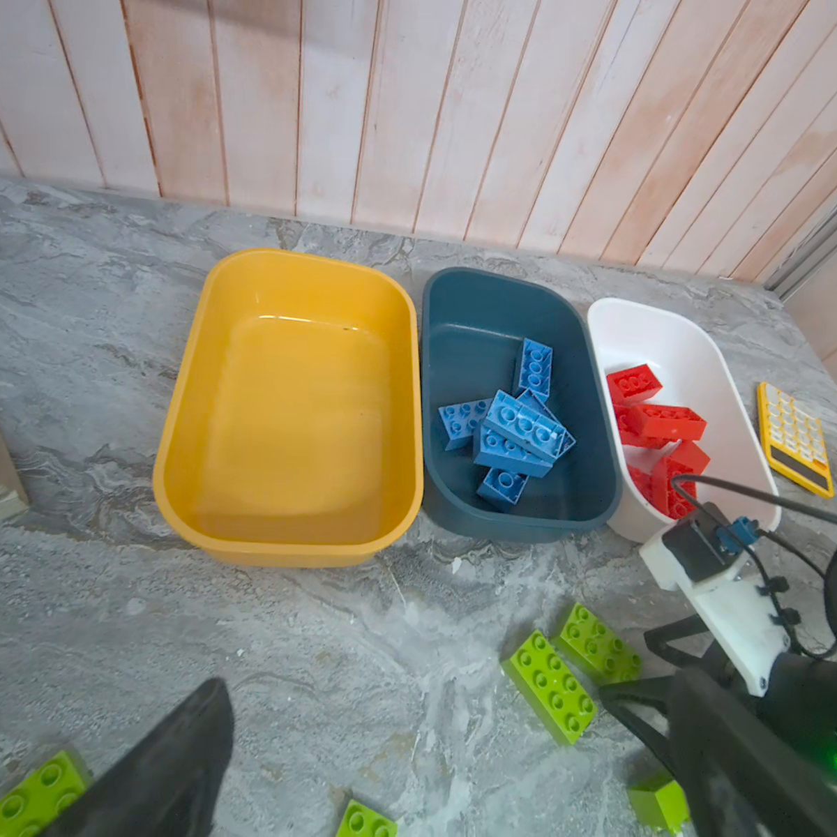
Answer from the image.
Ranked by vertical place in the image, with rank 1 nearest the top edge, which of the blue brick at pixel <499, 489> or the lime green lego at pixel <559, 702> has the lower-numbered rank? The blue brick
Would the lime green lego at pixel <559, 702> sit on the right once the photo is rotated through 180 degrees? No
